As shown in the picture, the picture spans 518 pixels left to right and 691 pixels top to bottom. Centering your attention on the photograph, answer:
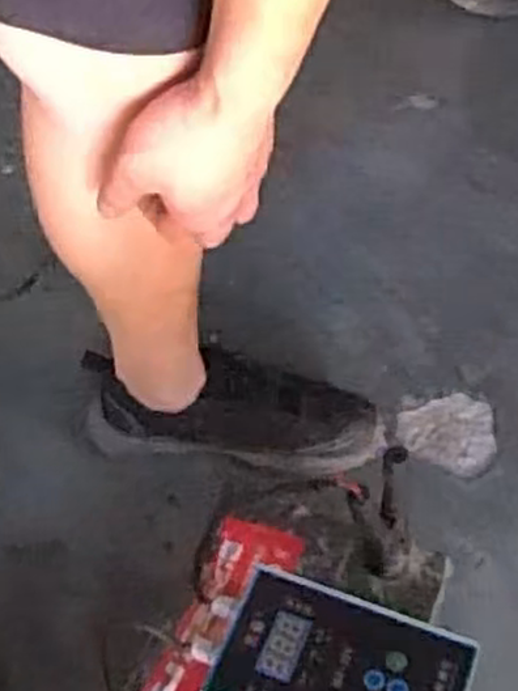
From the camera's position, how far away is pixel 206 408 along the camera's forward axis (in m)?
0.859

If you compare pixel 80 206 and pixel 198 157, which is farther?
pixel 80 206

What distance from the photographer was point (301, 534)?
2.068 feet

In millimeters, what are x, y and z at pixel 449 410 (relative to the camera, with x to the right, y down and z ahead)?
(195, 67, 954)

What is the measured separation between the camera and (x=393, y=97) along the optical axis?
1.294 metres

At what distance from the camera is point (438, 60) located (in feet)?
4.389

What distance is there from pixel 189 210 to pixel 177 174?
29mm

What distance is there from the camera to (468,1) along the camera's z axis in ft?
4.315

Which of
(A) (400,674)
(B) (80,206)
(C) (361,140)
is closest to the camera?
(A) (400,674)

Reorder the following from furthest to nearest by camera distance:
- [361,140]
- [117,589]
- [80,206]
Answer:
[361,140]
[117,589]
[80,206]

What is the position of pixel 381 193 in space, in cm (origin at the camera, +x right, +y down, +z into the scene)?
(15.2, -18.6, 118.4)

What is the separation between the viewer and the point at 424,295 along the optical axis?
1074mm

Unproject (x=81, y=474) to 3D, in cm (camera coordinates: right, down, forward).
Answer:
(-16.8, 12.4, 89.5)

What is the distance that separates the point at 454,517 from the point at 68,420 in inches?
15.02

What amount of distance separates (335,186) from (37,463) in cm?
50.9

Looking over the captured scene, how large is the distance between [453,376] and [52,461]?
417 millimetres

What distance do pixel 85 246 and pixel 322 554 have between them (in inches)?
10.84

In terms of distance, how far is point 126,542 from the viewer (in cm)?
86.0

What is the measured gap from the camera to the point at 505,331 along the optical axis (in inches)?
40.79

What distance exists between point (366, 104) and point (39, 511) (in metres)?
0.702

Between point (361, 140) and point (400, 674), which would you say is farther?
point (361, 140)

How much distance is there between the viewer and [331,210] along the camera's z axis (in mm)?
1142

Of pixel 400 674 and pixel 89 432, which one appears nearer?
pixel 400 674
